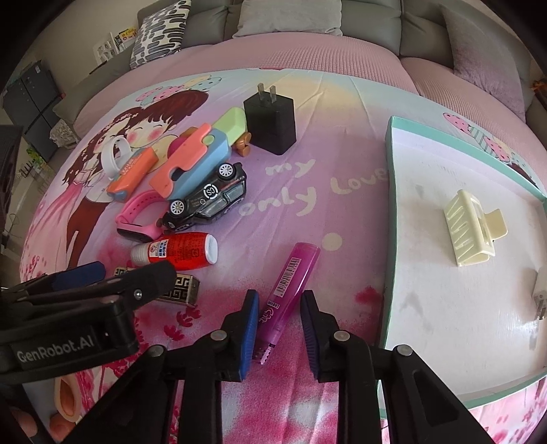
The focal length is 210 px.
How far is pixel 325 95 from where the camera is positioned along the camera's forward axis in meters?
0.221

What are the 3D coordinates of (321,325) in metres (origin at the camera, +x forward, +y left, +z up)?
(0.088, -0.020, -0.038)

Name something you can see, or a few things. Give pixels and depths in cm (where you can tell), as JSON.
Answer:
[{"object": "teal-rimmed white tray", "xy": [394, 206], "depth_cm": 11.9}, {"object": "purple tube", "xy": [291, 277], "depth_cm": 12.1}, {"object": "white plug", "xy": [540, 290]}]

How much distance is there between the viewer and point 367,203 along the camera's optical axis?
0.151 m

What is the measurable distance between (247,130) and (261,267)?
132 mm

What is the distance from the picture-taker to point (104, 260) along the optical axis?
15.5cm

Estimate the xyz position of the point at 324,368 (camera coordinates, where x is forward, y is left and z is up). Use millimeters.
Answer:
(66, -17, -47)

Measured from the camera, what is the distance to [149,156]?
19.2 centimetres

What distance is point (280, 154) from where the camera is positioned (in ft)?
0.603

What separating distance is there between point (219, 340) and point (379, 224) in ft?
0.426

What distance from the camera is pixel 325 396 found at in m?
0.099

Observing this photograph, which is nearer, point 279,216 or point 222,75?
point 279,216

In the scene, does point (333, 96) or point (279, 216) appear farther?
point (333, 96)

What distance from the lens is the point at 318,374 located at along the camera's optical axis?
0.218 ft

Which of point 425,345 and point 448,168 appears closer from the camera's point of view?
point 425,345

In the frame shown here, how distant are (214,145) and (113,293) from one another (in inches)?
4.95

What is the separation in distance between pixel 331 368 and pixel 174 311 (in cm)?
11.4

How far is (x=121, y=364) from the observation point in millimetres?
111
